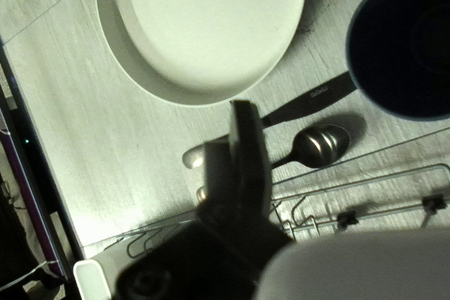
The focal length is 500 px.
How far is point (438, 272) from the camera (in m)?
0.076
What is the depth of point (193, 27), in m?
0.534
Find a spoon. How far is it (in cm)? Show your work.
Position in the image: (321, 141)
Edges: (309, 126), (310, 168)
Apparent span = √((310 − 309)² + (168 − 126)²) = 42 px
Actual span ≈ 4.0 cm
Distance from the camera = focal length × actual span ÷ apparent span = 500 × 4.0 ÷ 42 = 47.6 cm
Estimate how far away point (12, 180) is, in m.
1.112
